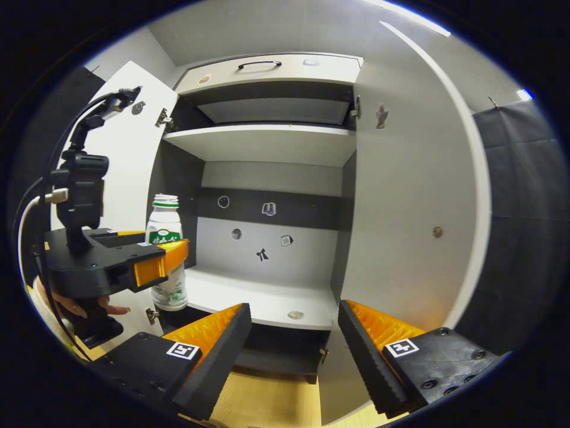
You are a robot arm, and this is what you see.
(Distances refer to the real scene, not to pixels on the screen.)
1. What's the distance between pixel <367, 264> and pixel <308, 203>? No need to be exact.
37 cm
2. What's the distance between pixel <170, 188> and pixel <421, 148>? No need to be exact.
56 cm
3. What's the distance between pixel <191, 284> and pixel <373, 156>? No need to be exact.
53 cm
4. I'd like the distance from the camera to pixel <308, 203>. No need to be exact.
58 cm
